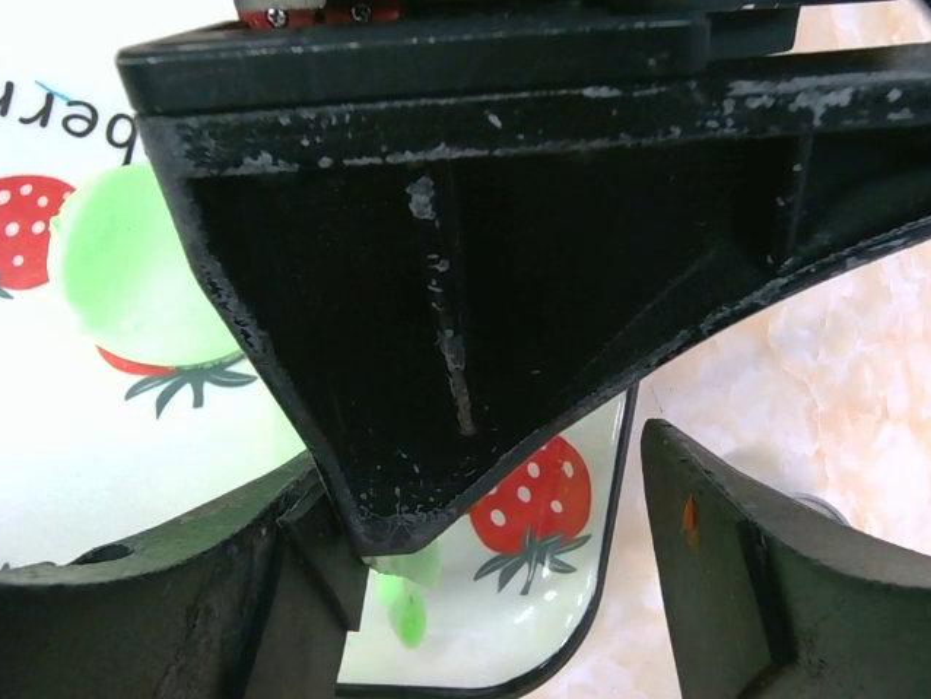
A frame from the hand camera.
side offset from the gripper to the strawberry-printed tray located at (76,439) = Left: 0.130 m.
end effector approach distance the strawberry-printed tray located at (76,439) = 0.020 m.
